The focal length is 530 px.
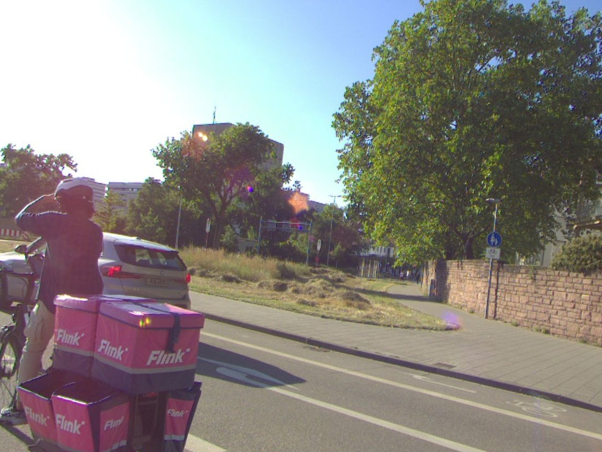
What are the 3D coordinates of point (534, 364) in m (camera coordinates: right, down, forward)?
(4.86, 2.75, 10.50)

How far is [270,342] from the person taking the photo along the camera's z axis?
1064 centimetres

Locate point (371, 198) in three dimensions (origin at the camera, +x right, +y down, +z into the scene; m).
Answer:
(4.85, -1.80, 36.42)

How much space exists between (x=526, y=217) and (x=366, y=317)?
24.5 metres

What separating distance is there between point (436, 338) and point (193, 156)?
106 ft

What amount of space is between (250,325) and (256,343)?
6.43ft

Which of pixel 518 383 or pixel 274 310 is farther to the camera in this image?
pixel 274 310

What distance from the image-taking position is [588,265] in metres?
15.9

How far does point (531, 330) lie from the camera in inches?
705

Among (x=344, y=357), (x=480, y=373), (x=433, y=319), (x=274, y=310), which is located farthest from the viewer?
(x=433, y=319)

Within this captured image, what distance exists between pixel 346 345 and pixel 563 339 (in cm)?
891

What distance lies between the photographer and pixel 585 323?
1561cm

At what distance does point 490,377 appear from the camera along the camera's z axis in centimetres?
876

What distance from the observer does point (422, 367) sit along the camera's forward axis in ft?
30.8

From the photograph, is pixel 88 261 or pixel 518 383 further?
pixel 518 383

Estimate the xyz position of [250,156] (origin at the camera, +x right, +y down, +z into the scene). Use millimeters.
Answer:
(-3820, -5100, 42213)

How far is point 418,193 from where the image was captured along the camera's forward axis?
33245mm

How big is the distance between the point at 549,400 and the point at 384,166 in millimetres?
21125

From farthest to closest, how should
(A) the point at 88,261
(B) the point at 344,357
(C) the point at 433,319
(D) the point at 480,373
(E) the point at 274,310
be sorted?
(C) the point at 433,319 > (E) the point at 274,310 > (B) the point at 344,357 > (D) the point at 480,373 > (A) the point at 88,261

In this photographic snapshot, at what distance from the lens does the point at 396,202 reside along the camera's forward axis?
2891cm

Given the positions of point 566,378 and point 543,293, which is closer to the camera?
point 566,378

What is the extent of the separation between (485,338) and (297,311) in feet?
17.3

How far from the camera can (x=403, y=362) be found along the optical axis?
9.65 m
